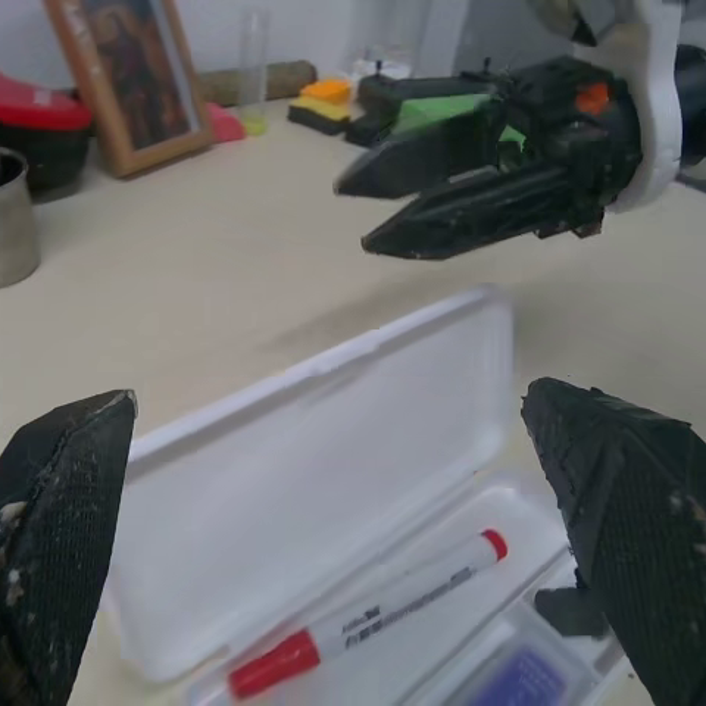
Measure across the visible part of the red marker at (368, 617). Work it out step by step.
True size ≈ 1.5 cm
Edges: (359, 601), (378, 636)
Size in the image = sqrt((378 - 359)^2 + (636 - 601)^2) = 40 px
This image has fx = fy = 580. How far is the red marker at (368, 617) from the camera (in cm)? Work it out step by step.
Depth = focal length * true size / size in the image = 580 * 1.5 / 40 = 21.8 cm
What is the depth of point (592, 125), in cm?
20.5
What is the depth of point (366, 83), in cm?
71.0
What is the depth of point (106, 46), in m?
0.499
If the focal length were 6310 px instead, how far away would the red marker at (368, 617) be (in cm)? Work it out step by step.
Depth = focal length * true size / size in the image = 6310 * 1.5 / 40 = 236.6 cm
